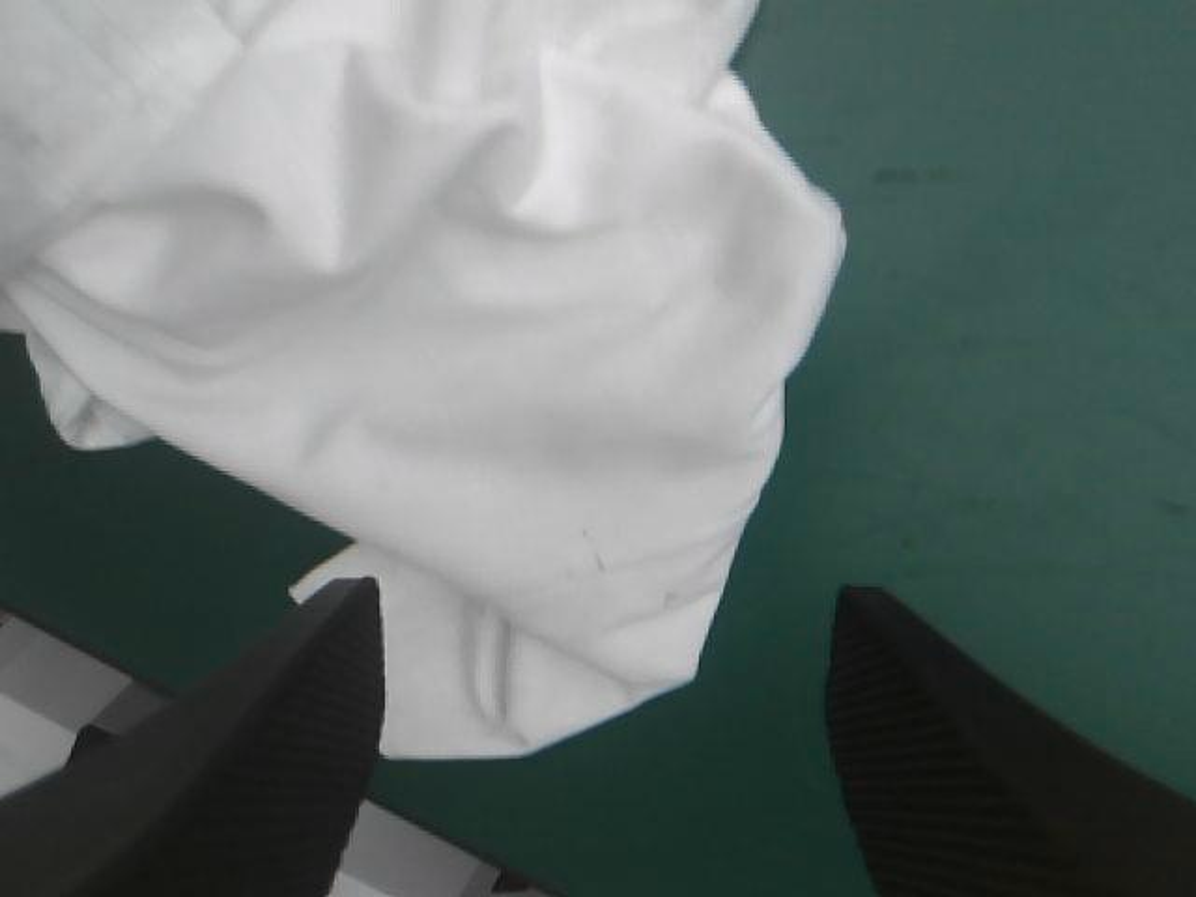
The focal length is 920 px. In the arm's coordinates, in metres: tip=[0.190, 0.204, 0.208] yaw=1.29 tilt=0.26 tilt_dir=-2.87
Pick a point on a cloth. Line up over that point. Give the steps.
Cloth: at (462, 271)
Spot straight below the gripper: (663, 470)
Error right in the image ≈ -0.049 m
Error up in the image ≈ 0.048 m
Image right, in the arm's axes = (cos(yaw), sin(yaw)) = (cos(1.29), sin(1.29)) = (0.277, 0.961)
Image up, in the arm's axes = (-sin(yaw), cos(yaw)) = (-0.961, 0.277)
Move = error right × image right + error up × image up = -0.049 × (0.277, 0.961) + 0.048 × (-0.961, 0.277) = (-0.060, -0.034) m
Target = tip + move = (0.190, 0.204) + (-0.060, -0.034) = (0.130, 0.170) m
Length of the move = √((-0.060)² + (-0.034)²) = 0.069 m
Lined up before moving (within 0.02 m)? 0.069 ≥ 0.02, so no
